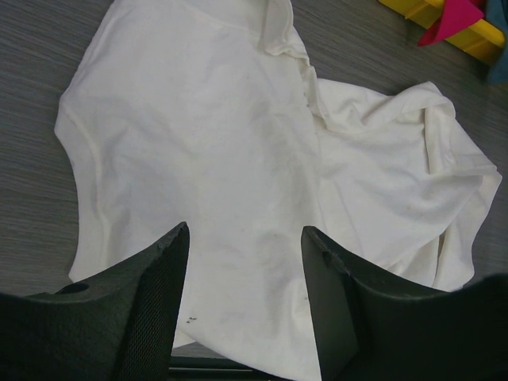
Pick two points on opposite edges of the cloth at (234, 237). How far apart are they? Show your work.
Real span ~ 34.6 cm
Endpoints: (175, 340), (326, 80)
Span in pixels = sqrt((326 - 175)**2 + (340 - 80)**2) = 301 px
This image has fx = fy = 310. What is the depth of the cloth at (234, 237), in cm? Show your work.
Distance = focal length * real span / span in pixels = 310 * 34.6 / 301 = 35.6 cm
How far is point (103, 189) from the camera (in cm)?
29.6
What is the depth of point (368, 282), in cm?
7.7
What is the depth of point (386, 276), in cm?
8.4
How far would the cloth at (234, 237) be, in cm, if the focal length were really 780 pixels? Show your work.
Distance = focal length * real span / span in pixels = 780 * 34.6 / 301 = 89.7 cm
